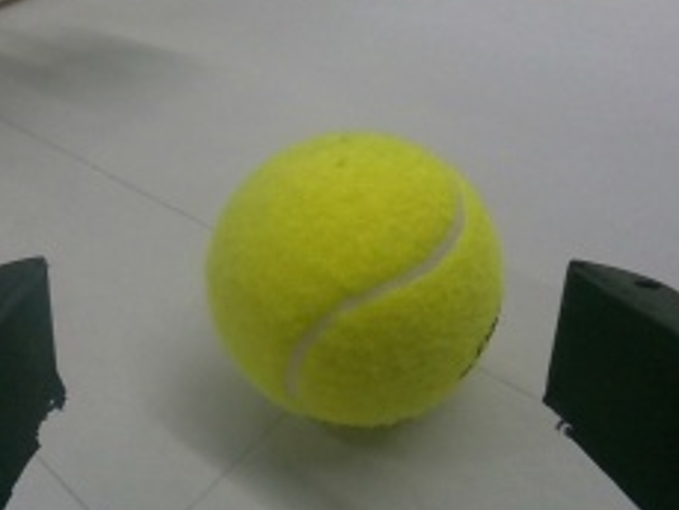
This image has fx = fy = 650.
less depth (the point at column 624, row 40 vs the point at column 179, row 481) = the point at column 179, row 481
camera range to the point at column 303, row 235 = 12.4 centimetres
line length the point at column 624, row 40 to the point at column 179, row 419 = 27.7 centimetres
the point at column 404, row 54 depth estimate = 32.2 centimetres
